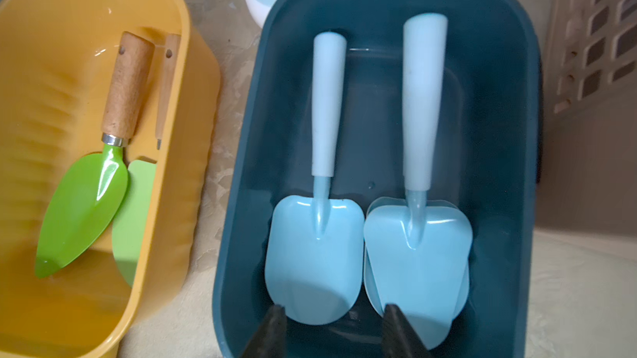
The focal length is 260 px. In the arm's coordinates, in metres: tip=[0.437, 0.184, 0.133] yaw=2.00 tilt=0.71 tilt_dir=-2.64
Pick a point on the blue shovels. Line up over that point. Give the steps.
Blue shovels: at (315, 253)
Going straight down, the gripper lands at: (342, 288)
Gap right in the picture ≈ -0.020 m
Gap up in the picture ≈ 0.021 m
Picture right, in the arm's axes = (cos(yaw), sin(yaw)) = (cos(2.00), sin(2.00)) = (-0.416, 0.909)
Picture up, in the arm's axes = (-sin(yaw), cos(yaw)) = (-0.909, -0.416)
Move = gap right × picture right + gap up × picture up = -0.020 × (-0.416, 0.909) + 0.021 × (-0.909, -0.416) = (-0.011, -0.027) m
New position = tip + move = (0.437, 0.184) + (-0.011, -0.027) = (0.426, 0.157) m
Length of the move = √((-0.011)² + (-0.027)²) = 0.029 m
Already lined up (within 0.02 m)? 0.029 ≥ 0.02, so no
